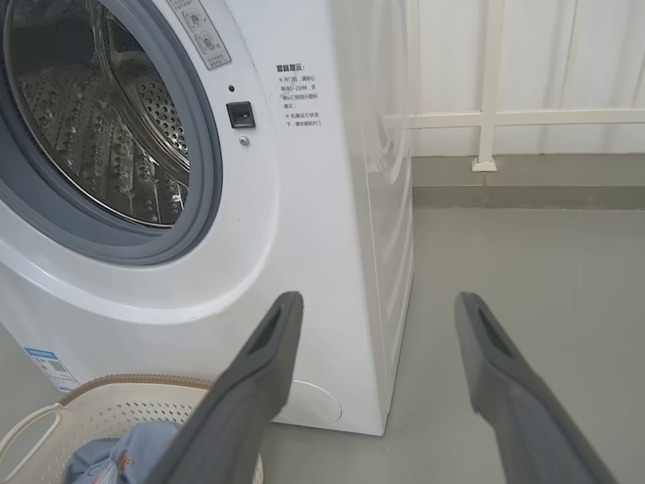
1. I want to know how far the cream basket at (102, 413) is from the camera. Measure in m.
0.554 m.
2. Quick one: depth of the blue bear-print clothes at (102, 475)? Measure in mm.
489 mm.
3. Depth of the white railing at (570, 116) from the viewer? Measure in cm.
96.1 cm.
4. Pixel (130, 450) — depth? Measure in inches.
20.0 in.
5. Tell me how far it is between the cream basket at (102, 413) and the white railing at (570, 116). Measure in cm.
118.4 cm.
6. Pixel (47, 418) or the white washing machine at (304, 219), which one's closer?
The white washing machine at (304, 219).
